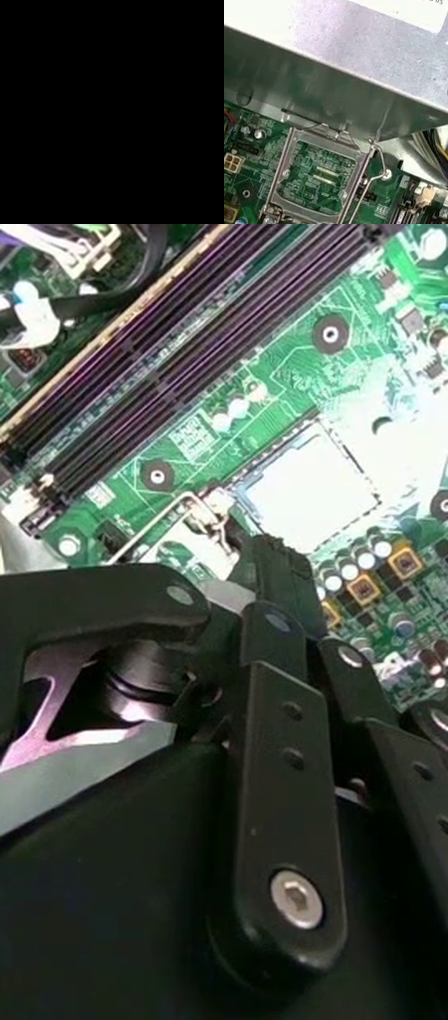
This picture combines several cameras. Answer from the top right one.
In three-dimensional space, how far apart are the power supply at (285, 11) and the spot at (335, 103)? Answer: ~61 mm
If I drew a straight line from the spot at (438, 133) to the spot at (304, 10), how long would it be? Answer: ~175 mm
Which is the far one, the power supply at (285, 11) or the spot at (438, 133)? Answer: the spot at (438, 133)
What's the length of the vector from the spot at (324, 27) to the spot at (269, 120)? Answer: ~146 mm
Where along the depth axis is the spot at (230, 50), counting from the camera? Answer: ~139 mm
